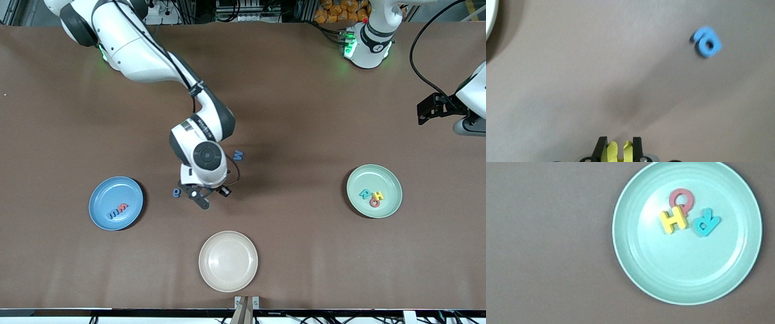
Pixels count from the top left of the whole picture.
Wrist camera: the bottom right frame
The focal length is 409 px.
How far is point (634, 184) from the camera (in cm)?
54.0
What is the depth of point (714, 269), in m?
0.568
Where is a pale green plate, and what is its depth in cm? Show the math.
Pixel: (634, 261)
Edge pixels: (612, 229), (762, 229)
Size in pixels = 762 - 612 = 150 px
Actual size ≈ 20.1 cm
Depth = focal length · actual size / size in pixels = 409 · 20.1 / 150 = 54.8 cm
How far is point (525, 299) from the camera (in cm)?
59.7
